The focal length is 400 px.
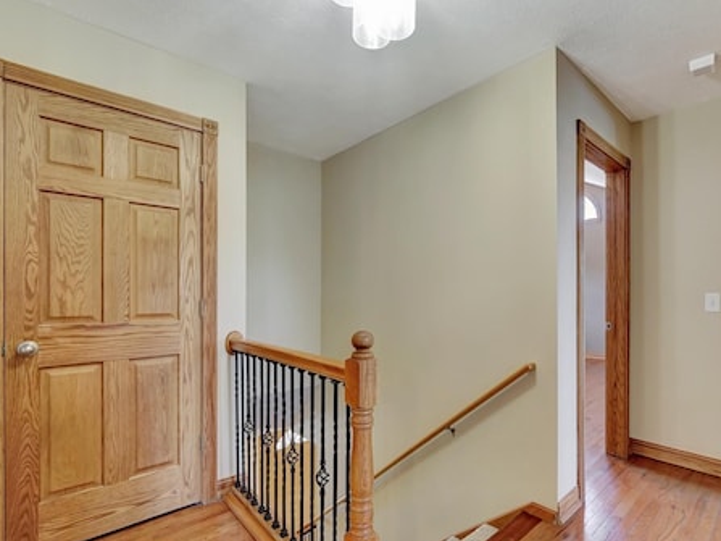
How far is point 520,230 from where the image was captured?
2.06 metres

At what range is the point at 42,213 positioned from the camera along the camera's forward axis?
1942mm

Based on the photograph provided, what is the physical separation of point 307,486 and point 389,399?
3.03ft

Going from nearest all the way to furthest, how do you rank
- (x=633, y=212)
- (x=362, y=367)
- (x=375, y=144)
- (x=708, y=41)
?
(x=362, y=367) < (x=708, y=41) < (x=633, y=212) < (x=375, y=144)

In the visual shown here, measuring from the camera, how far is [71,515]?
1.89m

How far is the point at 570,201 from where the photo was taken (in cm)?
200

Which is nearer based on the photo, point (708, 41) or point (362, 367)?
point (362, 367)

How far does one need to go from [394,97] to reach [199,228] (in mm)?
1429

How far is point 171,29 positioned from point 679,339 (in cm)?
336

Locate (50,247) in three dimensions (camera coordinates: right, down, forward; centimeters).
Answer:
(-132, -9, 195)

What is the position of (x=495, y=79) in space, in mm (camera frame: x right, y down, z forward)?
(784, -1076, 2254)

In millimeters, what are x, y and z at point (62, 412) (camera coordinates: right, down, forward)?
(-1276, 626, 1916)

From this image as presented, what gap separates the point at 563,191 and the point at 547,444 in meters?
1.28

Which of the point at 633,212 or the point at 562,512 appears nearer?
the point at 562,512

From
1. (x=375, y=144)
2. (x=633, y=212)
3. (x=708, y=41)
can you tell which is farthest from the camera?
(x=375, y=144)

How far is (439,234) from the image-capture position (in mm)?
2603

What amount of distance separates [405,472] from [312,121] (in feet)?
8.61

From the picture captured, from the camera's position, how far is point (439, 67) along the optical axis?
2221mm

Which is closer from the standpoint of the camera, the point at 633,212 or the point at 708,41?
the point at 708,41

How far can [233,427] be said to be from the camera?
90.9 inches

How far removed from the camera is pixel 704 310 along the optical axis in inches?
89.3

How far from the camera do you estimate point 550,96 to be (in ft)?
6.39

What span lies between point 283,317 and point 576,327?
2448mm
